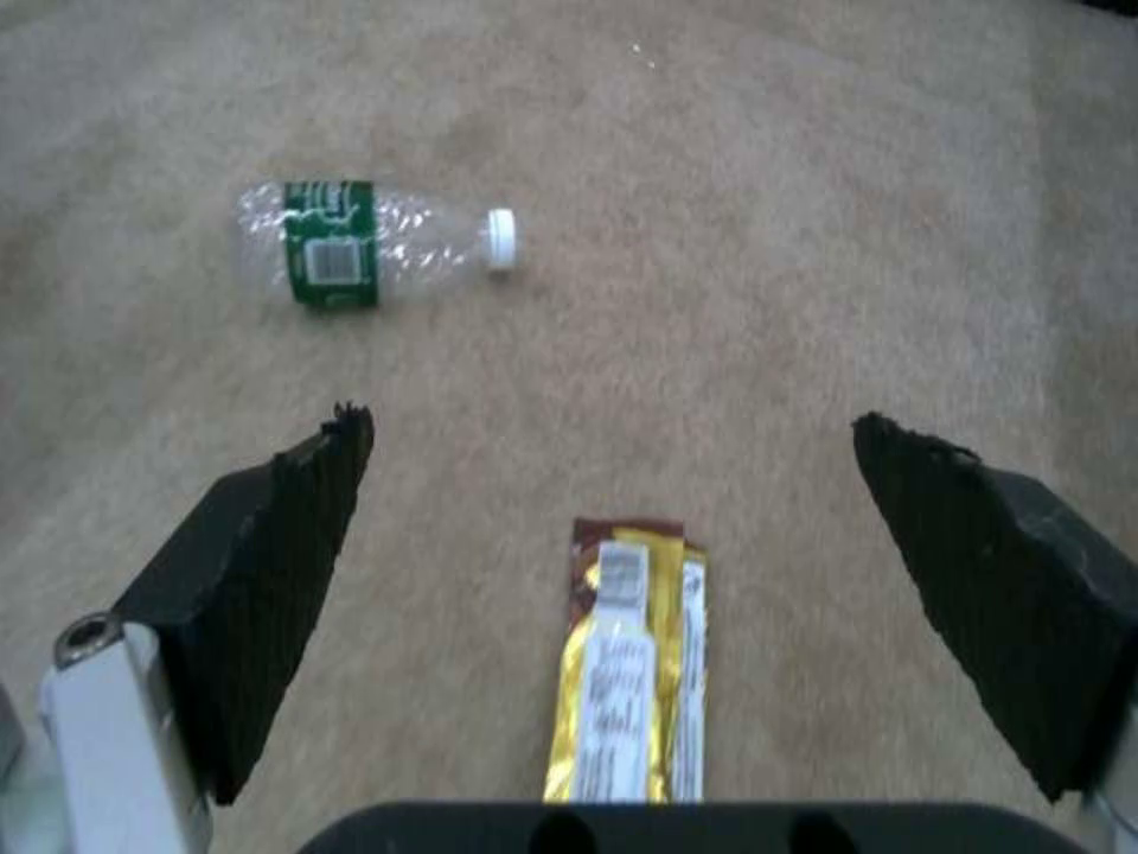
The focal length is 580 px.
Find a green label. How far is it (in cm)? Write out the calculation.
Position in the image: (330, 215)
Endpoints: (286, 246), (375, 241)
Apparent size = √((375 − 286)² + (246 − 241)²) = 89 px
Real size ≈ 5.3 cm
Depth = focal length × real size / apparent size = 580 × 5.3 / 89 = 34.5 cm
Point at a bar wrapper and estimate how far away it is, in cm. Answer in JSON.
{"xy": [618, 707], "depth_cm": 26.7}
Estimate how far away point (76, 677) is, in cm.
6.0
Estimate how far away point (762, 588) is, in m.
0.316
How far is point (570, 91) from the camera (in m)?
0.588
